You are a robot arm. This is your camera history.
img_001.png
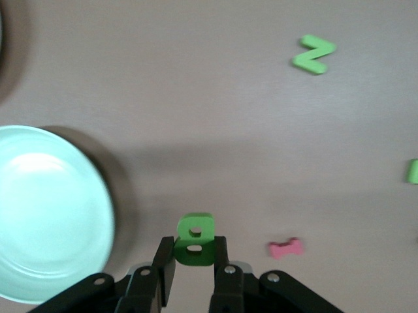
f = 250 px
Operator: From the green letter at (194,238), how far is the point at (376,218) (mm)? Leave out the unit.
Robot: 216
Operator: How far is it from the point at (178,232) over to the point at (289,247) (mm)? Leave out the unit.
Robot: 167
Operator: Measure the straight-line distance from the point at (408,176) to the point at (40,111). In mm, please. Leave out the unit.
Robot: 402
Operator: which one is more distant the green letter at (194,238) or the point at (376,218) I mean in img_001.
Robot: point at (376,218)
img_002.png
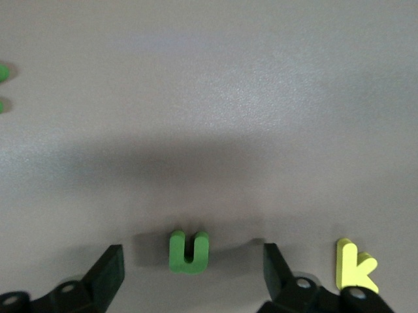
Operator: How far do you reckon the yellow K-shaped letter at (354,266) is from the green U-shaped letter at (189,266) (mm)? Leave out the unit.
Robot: 98
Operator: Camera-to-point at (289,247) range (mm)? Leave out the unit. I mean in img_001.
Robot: 268
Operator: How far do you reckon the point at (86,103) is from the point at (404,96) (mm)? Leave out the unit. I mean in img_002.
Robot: 185
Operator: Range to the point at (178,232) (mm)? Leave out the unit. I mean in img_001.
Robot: 148
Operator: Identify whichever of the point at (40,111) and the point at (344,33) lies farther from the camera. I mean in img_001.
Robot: point at (40,111)
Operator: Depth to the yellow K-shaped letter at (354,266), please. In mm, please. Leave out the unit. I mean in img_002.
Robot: 148
